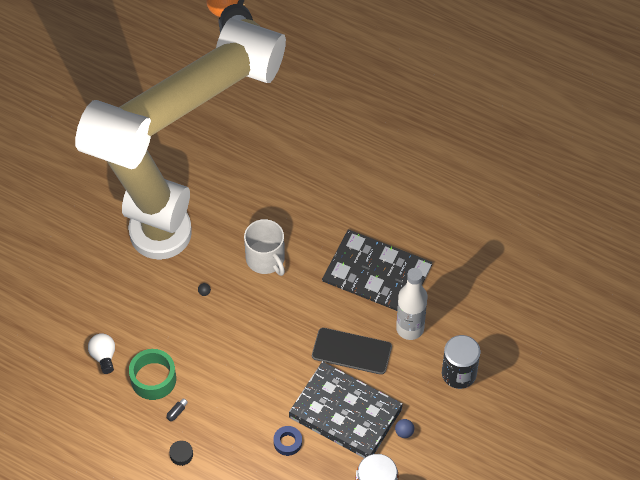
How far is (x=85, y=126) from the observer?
347.4 centimetres

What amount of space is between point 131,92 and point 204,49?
8.10 inches

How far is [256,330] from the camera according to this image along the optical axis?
12.861ft

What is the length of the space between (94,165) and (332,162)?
1.762ft

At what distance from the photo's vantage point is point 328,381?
382.2 centimetres

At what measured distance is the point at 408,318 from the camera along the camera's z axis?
12.557 feet

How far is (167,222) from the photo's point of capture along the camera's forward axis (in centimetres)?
388.1

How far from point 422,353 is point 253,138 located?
26.05 inches

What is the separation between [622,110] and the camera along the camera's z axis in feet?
13.815

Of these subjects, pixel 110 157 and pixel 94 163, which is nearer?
pixel 110 157

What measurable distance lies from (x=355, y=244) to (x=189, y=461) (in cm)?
61.9

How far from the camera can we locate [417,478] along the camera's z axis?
12.288 feet

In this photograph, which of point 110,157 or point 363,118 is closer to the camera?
point 110,157

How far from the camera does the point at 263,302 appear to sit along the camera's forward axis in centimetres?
395.5

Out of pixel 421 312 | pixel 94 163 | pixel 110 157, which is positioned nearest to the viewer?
pixel 110 157

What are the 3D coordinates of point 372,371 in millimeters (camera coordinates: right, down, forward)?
(111, 277, 3862)

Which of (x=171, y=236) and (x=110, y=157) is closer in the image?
(x=110, y=157)

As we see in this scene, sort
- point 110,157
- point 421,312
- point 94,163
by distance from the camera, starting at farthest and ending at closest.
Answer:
point 94,163
point 421,312
point 110,157

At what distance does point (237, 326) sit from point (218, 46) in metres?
0.628

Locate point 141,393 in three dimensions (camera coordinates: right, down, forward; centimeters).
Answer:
(-37.2, 32.0, 382.1)

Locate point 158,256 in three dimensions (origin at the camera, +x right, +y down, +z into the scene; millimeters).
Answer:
(-352, 36, 3995)

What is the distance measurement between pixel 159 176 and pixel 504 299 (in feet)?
2.615

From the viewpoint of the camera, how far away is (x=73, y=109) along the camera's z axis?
4.213 metres
